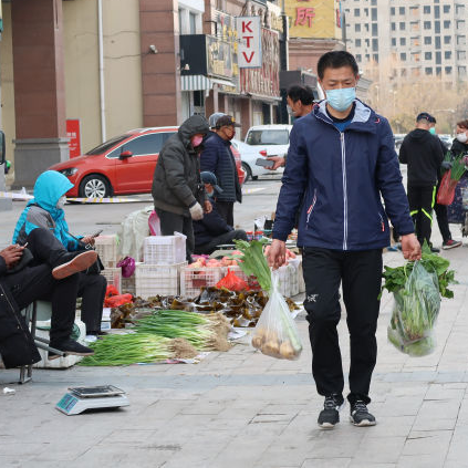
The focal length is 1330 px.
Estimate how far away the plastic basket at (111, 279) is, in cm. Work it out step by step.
Edges: (118, 267), (118, 292)
True size ≈ 22.5 cm
Size in pixels = 292 - 267 = 25 px
Distance from the camera = focal length · true size / size in pixels = 1330 · 22.5 / 25 = 1197.0 cm
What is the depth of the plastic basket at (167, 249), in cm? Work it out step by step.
Edges: (142, 249), (186, 249)
True size ≈ 39.1 cm
Size in pixels = 186 - 142 = 44 px
Distance from the camera = focal length · true size / size in pixels = 1330 · 39.1 / 44 = 1181.9 cm
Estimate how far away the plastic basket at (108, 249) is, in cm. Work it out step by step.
Edges: (107, 234), (107, 268)
True size ≈ 31.9 cm
Size in pixels = 268 - 234 = 34 px
Distance from the camera = focal length · true size / size in pixels = 1330 · 31.9 / 34 = 1247.9 cm
